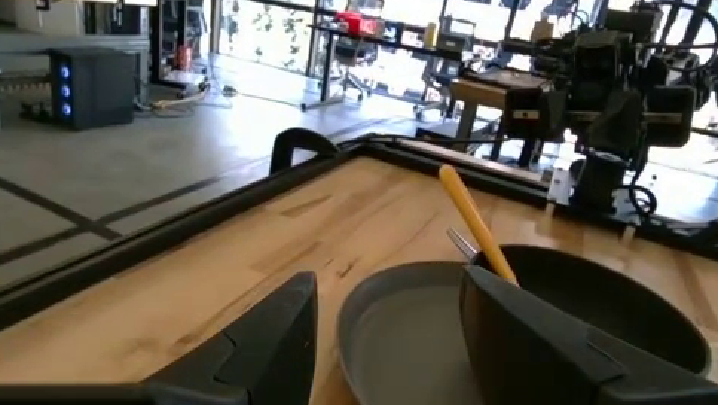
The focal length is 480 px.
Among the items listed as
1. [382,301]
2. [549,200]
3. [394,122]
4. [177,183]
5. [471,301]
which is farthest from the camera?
[394,122]

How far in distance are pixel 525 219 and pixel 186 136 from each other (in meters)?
3.21

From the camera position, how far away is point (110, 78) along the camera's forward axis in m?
3.21

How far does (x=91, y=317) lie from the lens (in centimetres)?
33.7

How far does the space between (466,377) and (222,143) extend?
3.34m

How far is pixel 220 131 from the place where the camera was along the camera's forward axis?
12.125 ft

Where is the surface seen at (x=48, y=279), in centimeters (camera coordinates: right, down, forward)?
(-23.0, 5.7, 34.4)

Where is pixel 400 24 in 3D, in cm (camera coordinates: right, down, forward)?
(35.6, -154.1, 419.8)

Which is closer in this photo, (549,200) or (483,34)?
(549,200)

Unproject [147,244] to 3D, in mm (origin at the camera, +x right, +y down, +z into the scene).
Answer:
(-188, 38, 420)

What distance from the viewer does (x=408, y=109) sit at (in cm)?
439.5

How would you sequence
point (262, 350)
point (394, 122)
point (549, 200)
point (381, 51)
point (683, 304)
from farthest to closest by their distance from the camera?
point (381, 51) > point (394, 122) > point (549, 200) > point (683, 304) > point (262, 350)

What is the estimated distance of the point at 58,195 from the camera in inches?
92.62

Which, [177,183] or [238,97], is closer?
[177,183]

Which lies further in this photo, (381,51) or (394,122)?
(381,51)

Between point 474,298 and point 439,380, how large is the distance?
0.27 metres

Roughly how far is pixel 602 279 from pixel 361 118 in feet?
13.09

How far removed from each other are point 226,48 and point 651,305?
5.17 metres

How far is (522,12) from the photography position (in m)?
4.08

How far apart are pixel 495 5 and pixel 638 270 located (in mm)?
4059

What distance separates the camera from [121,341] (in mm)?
321

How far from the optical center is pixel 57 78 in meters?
3.04

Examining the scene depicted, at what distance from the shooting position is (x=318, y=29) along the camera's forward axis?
14.294ft
